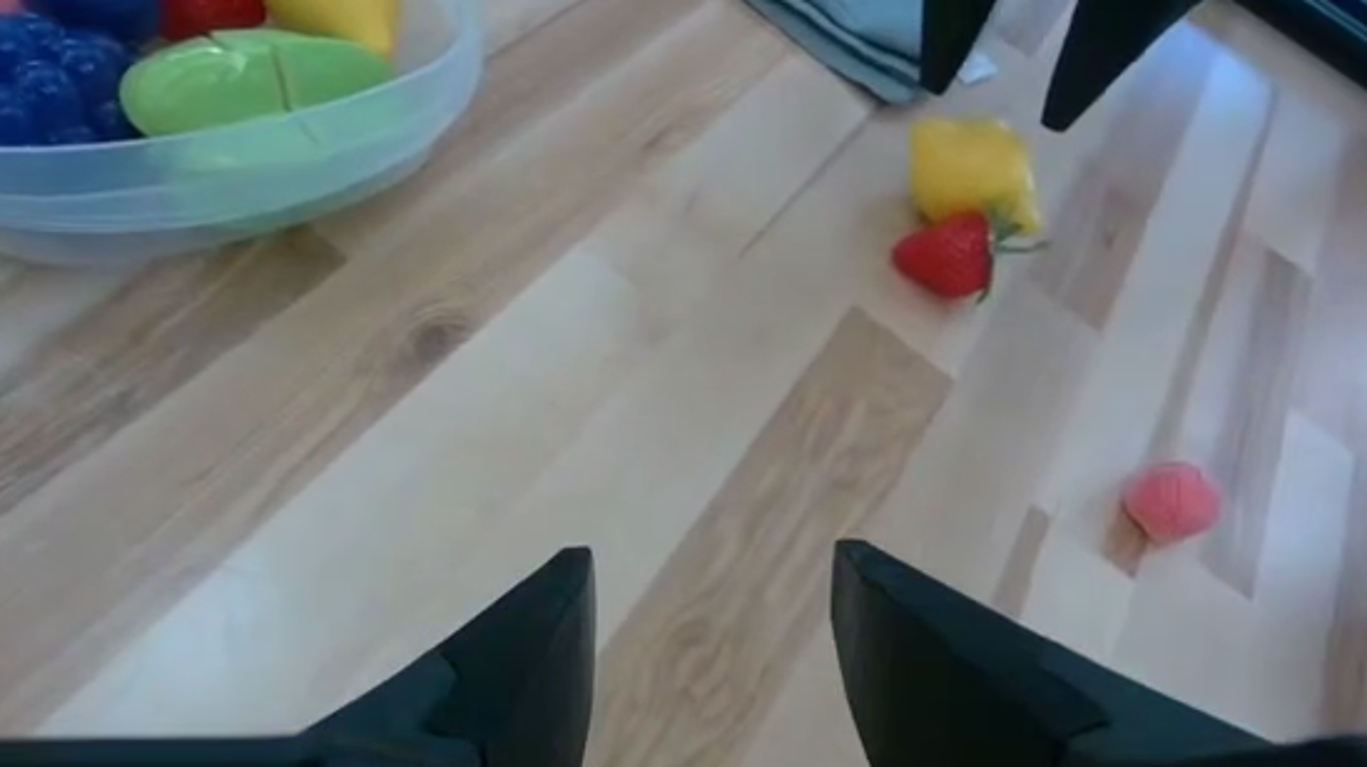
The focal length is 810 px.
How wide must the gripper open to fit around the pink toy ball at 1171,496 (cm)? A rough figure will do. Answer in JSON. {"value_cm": 3}
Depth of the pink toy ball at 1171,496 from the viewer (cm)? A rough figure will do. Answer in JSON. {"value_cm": 28}
